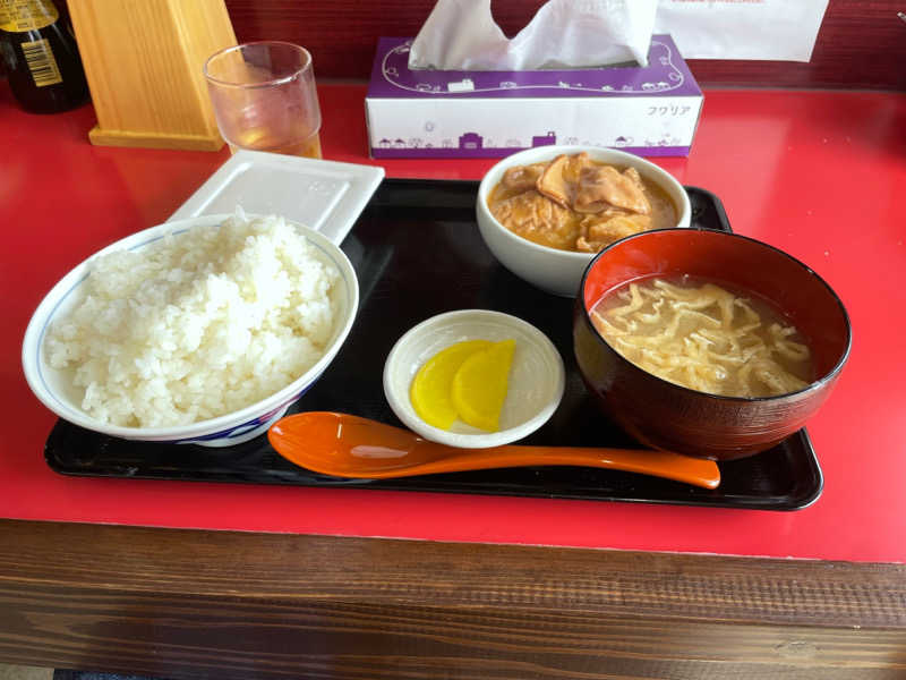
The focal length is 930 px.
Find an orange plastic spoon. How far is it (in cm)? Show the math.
Location: (427, 456)
Edges: (267, 435), (719, 473)
Span in pixels = sqrt((719 - 267)^2 + (473 - 435)^2) = 454 px
True span ≈ 20.8 cm
Distance = focal length * true span / span in pixels = 930 * 20.8 / 454 = 42.6 cm
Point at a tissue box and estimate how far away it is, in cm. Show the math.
Location: (530, 108)
Edges: (365, 108), (700, 103)
Span in pixels = sqrt((700 - 365)^2 + (108 - 103)^2) = 335 px
True span ≈ 22.1 cm
Distance = focal length * true span / span in pixels = 930 * 22.1 / 335 = 61.4 cm
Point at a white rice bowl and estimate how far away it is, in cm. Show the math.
Location: (193, 329)
Edges: (27, 374), (356, 283)
Span in pixels = sqrt((356 - 27)^2 + (374 - 283)^2) = 341 px
True span ≈ 16.1 cm
Distance = focal length * true span / span in pixels = 930 * 16.1 / 341 = 43.9 cm
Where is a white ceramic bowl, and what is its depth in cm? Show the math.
Location: (203, 428)
Edges: (24, 370), (348, 333)
Span in pixels = sqrt((348 - 24)^2 + (370 - 333)^2) = 326 px
True span ≈ 14.9 cm
Distance = focal length * true span / span in pixels = 930 * 14.9 / 326 = 42.5 cm
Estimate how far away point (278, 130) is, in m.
0.62
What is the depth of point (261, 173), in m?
0.59
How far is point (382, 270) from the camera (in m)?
0.55
